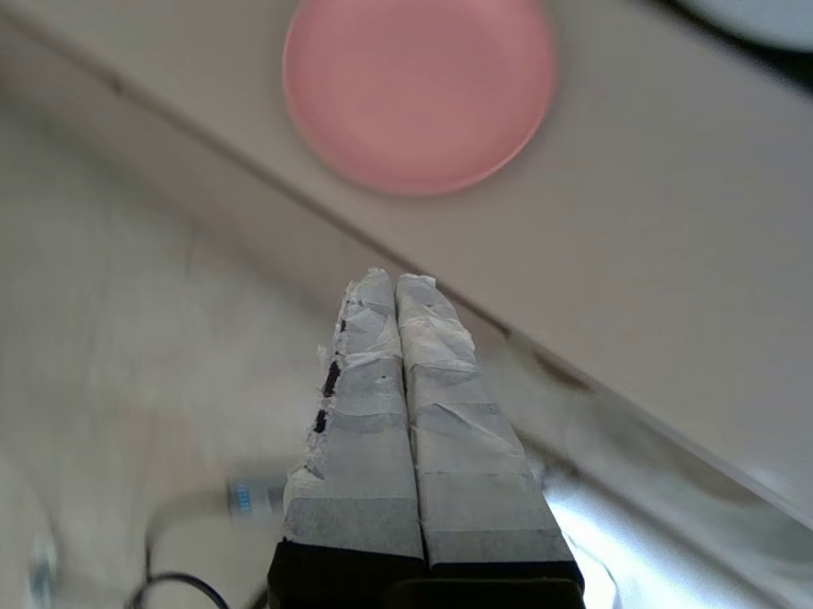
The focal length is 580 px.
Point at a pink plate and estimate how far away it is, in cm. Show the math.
Location: (418, 74)
Opposite edges: (286, 97), (550, 97)
Span in pixels = 550 - 286 = 264 px
Real span: about 19.4 cm
Depth = focal length * real span / span in pixels = 580 * 19.4 / 264 = 42.6 cm
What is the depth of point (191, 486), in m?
1.316
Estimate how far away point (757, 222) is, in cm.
43.5
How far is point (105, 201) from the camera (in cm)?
141.8
